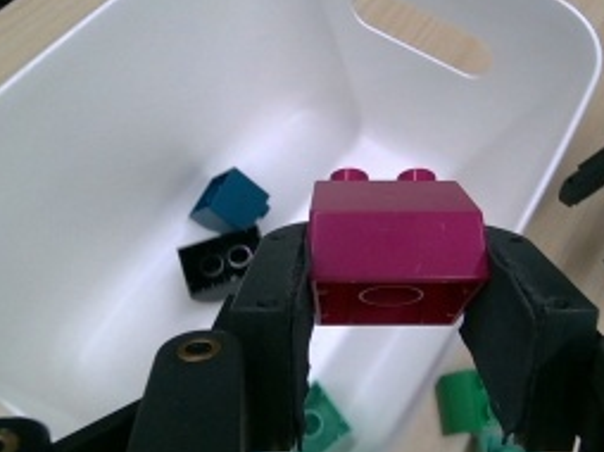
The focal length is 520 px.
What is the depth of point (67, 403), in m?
0.259
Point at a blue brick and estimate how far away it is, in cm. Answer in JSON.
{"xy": [231, 203], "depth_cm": 30.3}
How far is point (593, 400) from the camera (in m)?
0.073
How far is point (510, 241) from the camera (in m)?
0.097
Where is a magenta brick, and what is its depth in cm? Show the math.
Position in the image: (393, 253)
Edges: (310, 249), (486, 249)
Span in pixels = 486 − 310 = 176 px
Real span ≈ 3.2 cm
Depth = focal length × real span ÷ span in pixels = 520 × 3.2 ÷ 176 = 9.5 cm
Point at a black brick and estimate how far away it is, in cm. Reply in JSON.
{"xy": [217, 265], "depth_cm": 29.0}
